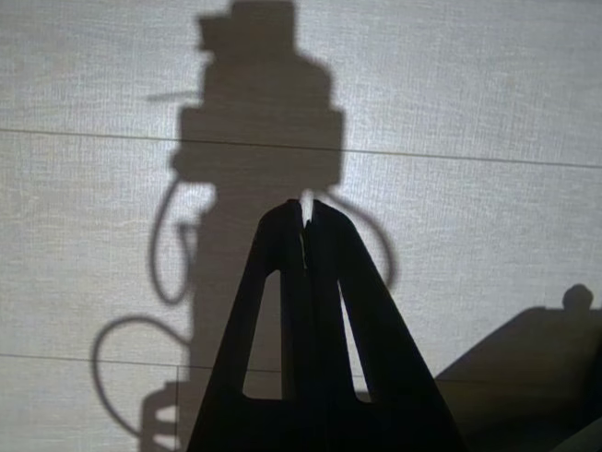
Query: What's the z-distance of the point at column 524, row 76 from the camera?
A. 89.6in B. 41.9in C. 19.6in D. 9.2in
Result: C
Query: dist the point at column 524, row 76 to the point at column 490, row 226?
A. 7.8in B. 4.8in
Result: B
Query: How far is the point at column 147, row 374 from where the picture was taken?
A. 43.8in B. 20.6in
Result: B
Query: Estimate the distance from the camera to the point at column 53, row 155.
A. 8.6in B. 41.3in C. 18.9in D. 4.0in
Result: C
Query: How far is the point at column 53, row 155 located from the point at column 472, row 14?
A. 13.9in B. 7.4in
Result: A
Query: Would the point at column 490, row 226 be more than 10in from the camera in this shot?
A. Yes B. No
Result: A
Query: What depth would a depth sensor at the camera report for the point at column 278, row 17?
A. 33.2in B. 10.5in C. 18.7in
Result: C
